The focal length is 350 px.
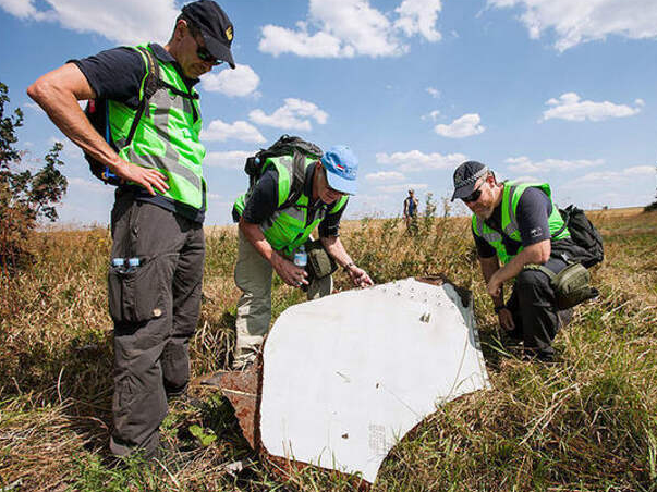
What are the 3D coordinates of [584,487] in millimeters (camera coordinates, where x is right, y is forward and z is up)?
(1161, 1566, -1094)

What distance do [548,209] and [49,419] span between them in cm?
358

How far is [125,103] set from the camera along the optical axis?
1.68 m

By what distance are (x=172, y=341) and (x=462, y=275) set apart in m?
3.20

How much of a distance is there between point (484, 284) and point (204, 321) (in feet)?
9.86

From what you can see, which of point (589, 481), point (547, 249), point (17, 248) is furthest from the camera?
point (17, 248)

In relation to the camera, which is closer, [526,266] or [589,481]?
[589,481]

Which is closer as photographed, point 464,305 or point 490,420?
point 490,420

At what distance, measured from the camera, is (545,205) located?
2504mm

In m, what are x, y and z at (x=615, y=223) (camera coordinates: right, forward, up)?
(16.02, 19.30, 1.25)

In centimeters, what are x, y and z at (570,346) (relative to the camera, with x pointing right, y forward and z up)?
(161, 229, -67)

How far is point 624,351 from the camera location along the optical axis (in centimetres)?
215

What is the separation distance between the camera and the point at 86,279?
3.89m

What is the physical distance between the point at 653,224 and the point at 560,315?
21222 millimetres

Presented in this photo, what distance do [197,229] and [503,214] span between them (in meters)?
2.16

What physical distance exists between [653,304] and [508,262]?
1882mm

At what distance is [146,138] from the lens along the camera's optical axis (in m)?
1.74

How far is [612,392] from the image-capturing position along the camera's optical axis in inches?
71.2

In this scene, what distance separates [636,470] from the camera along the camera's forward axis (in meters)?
1.57

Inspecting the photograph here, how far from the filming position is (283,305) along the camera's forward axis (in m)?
3.46

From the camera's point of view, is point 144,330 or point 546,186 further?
point 546,186

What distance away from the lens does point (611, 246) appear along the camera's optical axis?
255 inches

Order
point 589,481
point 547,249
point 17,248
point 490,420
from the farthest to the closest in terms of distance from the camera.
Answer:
1. point 17,248
2. point 547,249
3. point 490,420
4. point 589,481
